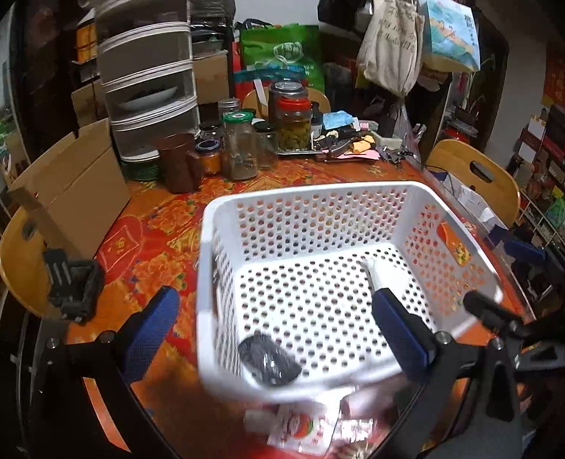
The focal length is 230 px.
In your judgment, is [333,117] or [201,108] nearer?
[333,117]

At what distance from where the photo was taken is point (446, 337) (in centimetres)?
6.4

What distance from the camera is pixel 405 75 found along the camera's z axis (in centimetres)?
67.6

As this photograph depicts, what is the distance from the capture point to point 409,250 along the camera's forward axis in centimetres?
37.7

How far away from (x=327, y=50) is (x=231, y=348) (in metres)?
1.413

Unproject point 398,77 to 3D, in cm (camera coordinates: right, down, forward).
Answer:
(49.2, -62.8, 70.5)

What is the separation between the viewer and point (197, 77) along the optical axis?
77.3 centimetres

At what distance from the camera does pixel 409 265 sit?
37.4 cm

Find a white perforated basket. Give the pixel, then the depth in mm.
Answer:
(319, 195), 318 mm

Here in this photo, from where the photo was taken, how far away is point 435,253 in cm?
31.2

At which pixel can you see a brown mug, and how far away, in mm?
[178, 162], 475 mm

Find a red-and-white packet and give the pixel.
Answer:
(304,428)

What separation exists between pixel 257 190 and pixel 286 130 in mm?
217

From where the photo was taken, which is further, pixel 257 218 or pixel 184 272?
pixel 184 272

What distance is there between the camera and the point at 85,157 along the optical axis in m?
0.320

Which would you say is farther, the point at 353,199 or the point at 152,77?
the point at 152,77

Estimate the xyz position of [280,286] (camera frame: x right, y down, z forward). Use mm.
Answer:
(-3, 89, 351)

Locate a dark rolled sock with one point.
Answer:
[269, 361]

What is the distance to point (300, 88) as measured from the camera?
23.13 inches

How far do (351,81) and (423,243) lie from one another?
1.122 metres

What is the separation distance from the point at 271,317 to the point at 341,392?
0.149 meters

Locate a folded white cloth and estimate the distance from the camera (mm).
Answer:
[387, 276], 349 mm

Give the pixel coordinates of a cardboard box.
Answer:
(75, 195)
